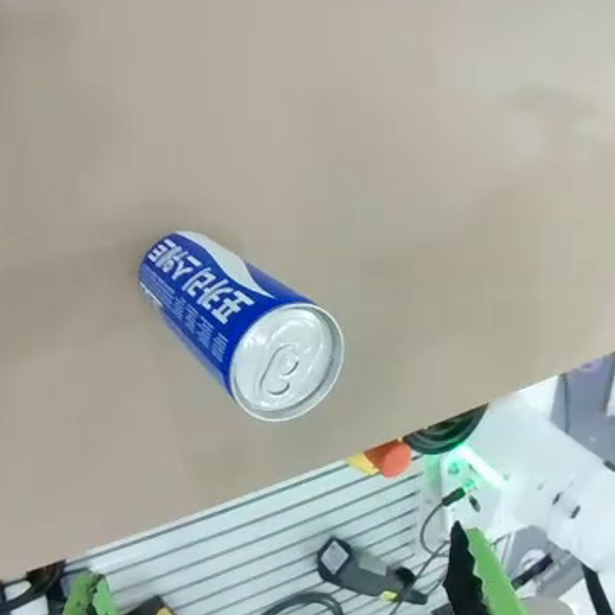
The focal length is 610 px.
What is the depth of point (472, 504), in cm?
75.6
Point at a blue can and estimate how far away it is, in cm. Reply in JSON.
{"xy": [272, 347], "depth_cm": 23.6}
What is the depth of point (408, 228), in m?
0.40
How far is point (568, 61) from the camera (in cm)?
39.5
